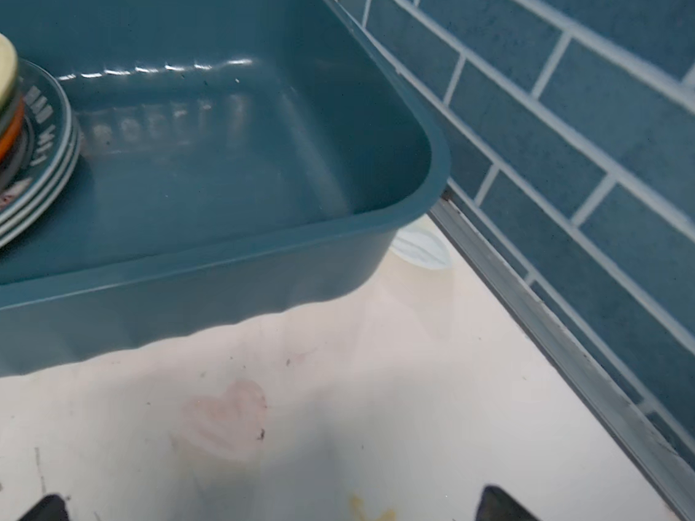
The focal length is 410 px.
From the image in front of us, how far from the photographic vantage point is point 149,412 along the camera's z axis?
16.1cm

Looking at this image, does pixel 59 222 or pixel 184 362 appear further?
pixel 59 222

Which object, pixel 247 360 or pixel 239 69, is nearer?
pixel 247 360

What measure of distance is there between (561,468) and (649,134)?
158 millimetres

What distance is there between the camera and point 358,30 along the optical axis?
0.24 meters

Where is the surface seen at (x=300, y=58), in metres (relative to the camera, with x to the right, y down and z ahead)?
(-0.036, -0.134, 0.297)

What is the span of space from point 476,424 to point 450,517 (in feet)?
0.14

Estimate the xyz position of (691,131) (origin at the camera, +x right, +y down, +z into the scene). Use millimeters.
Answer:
(152, -55, 230)

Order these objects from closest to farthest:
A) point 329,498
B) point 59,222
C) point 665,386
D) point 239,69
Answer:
point 329,498 < point 59,222 < point 665,386 < point 239,69

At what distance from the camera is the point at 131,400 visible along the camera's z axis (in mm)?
162

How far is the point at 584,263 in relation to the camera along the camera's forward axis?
0.29 meters

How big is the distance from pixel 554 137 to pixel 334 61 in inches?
5.46

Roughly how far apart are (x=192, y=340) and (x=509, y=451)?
0.15 meters

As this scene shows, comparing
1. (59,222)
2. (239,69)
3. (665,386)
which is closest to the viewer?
(59,222)

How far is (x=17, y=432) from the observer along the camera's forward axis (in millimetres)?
142

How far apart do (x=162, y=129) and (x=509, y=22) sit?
0.23 meters

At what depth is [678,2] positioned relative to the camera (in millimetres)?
223

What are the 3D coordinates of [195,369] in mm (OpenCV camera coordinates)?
(-70, 47, 178)

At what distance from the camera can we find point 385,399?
0.640ft

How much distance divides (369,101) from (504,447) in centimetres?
16.7

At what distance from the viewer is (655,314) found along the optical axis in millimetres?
263

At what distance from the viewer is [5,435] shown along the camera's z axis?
0.14 metres

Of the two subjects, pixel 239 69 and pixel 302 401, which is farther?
pixel 239 69
